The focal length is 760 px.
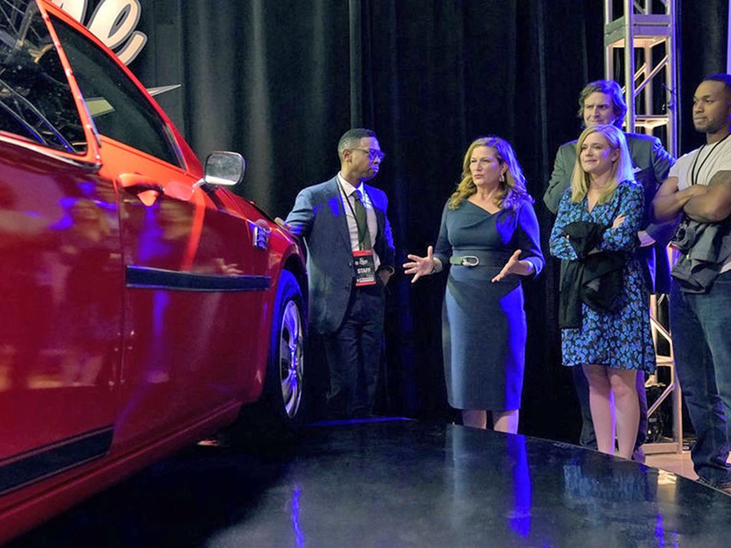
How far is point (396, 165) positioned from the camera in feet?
15.1

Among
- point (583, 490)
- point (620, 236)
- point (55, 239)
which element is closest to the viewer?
point (55, 239)

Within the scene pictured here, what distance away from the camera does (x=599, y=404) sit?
300 centimetres

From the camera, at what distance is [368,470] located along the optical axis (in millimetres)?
1757

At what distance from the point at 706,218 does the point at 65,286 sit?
7.69ft

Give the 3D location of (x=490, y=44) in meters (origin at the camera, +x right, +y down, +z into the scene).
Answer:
(0.79, -1.44, 4.80)

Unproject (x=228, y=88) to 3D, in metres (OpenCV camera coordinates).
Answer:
(-0.81, -1.10, 4.53)

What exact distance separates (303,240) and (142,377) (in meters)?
2.74

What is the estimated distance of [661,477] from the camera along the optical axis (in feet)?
5.49

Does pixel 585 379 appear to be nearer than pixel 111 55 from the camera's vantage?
No

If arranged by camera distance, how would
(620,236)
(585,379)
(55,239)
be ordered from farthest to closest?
1. (585,379)
2. (620,236)
3. (55,239)

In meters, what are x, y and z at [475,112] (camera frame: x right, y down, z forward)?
(0.70, -1.02, 4.81)

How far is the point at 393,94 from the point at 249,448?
3.00 metres

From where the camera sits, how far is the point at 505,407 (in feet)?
10.7

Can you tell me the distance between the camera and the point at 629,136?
3508mm

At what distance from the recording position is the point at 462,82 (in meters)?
4.70

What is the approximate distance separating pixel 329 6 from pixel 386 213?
4.36 feet

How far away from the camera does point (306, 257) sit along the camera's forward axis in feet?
14.9

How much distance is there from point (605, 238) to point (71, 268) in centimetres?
215

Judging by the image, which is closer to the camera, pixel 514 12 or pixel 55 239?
pixel 55 239

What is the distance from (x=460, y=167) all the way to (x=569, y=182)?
135 centimetres

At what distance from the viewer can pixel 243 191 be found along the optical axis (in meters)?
4.53
